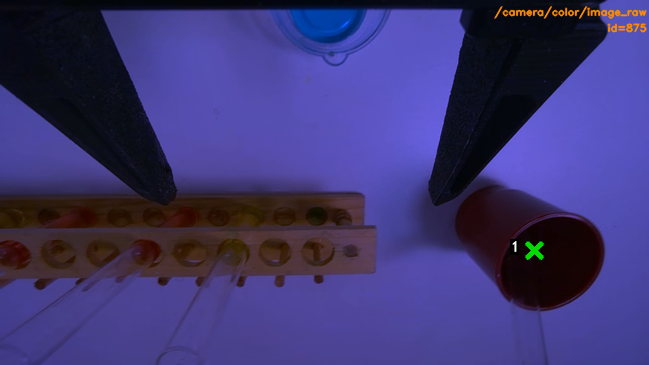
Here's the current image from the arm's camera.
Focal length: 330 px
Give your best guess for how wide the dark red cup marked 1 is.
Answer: 3.1 inches.
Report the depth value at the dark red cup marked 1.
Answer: 11.7 inches.
